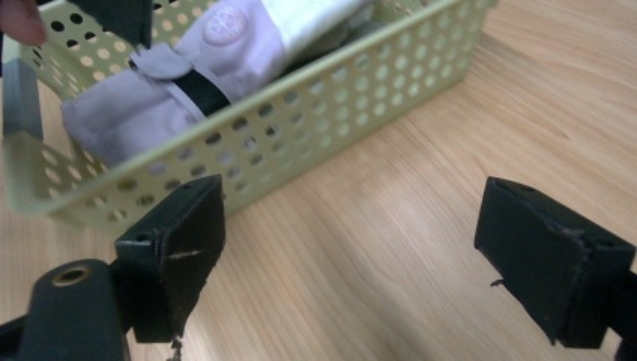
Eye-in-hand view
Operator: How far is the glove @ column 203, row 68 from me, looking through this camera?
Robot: It's about 19.7 cm away.
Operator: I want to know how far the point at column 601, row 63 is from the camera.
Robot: Depth: 24.6 cm.
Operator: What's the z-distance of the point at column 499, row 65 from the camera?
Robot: I'd estimate 25.9 cm.
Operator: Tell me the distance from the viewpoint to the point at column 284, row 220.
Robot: Estimated at 20.9 cm.
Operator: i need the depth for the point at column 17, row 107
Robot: Looks like 16.5 cm.
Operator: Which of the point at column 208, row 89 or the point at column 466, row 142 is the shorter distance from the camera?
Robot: Pretty sure it's the point at column 208, row 89.
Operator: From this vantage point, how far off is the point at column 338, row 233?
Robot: Depth: 20.0 cm.
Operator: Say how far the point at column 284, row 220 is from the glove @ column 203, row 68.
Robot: 10.5 cm
